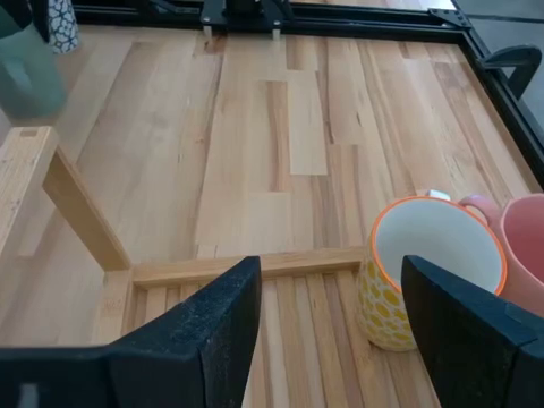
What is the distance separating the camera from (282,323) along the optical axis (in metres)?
0.30

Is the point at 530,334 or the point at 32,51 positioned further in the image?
the point at 32,51

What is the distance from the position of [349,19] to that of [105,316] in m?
0.57

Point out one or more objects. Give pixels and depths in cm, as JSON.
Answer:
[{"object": "orange-rimmed mug", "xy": [388, 306], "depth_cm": 23.1}]

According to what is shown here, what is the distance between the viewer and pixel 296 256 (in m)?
0.33

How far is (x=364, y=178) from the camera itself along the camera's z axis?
1.340 feet

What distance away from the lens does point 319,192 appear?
1.295ft

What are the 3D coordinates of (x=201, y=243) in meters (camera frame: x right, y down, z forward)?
(-0.066, 0.037, 0.352)

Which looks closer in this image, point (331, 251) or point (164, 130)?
point (331, 251)

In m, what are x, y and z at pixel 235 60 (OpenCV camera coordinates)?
(-0.053, -0.210, 0.545)

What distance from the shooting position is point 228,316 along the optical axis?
0.238 ft

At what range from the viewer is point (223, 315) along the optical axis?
0.07 m

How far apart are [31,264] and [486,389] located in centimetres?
36.8

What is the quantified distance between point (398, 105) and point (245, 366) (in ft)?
1.56

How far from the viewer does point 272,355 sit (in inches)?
11.33

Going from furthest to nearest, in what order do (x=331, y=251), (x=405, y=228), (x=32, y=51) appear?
(x=32, y=51)
(x=331, y=251)
(x=405, y=228)

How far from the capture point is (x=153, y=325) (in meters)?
0.07

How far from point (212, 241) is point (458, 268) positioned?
215 mm
